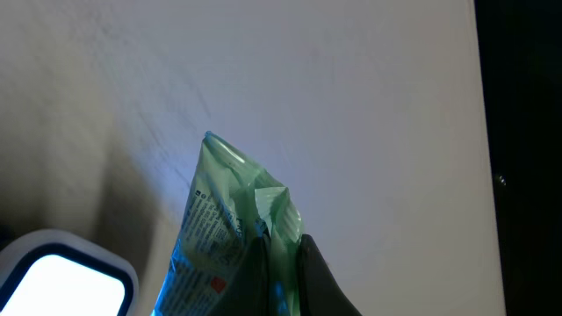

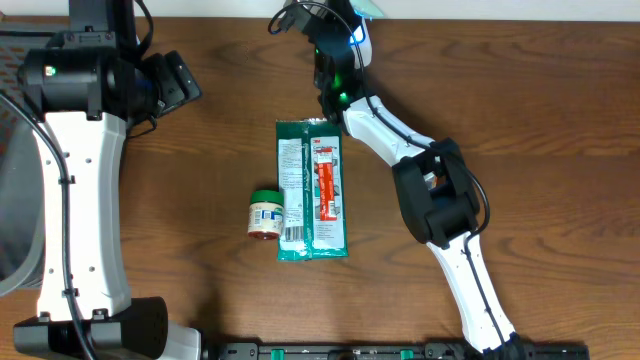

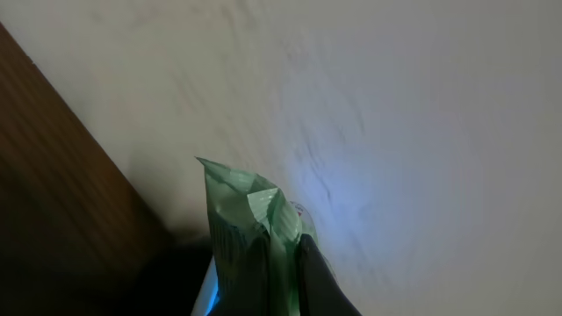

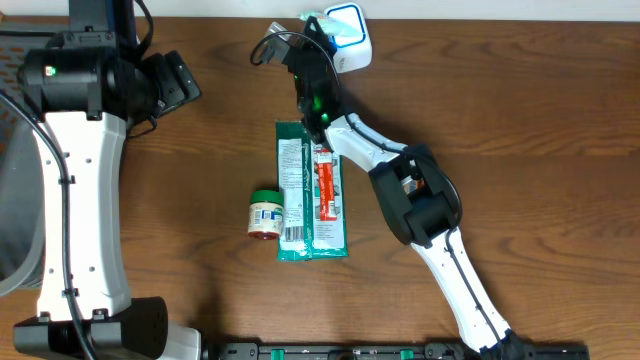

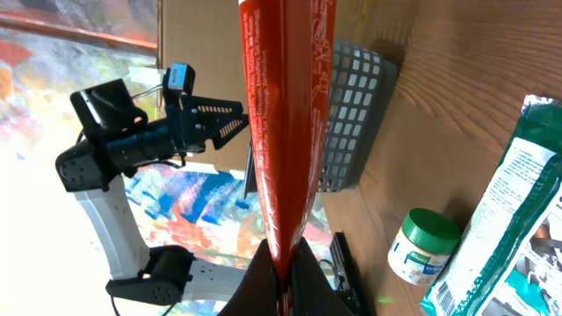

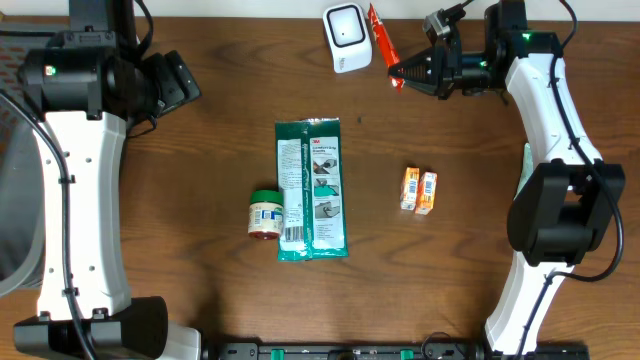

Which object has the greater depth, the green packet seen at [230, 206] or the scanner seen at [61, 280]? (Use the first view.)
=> the scanner
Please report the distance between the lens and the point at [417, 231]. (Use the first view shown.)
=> 24.7 cm, roughly.
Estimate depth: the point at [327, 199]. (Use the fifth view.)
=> About 94.2 cm.
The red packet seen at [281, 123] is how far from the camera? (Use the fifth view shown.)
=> The depth is 7.3 cm.
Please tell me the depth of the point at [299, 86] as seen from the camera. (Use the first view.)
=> 18.1 cm, roughly.
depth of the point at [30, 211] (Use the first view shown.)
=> Its depth is about 20.6 cm.
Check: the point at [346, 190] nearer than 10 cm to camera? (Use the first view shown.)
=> No
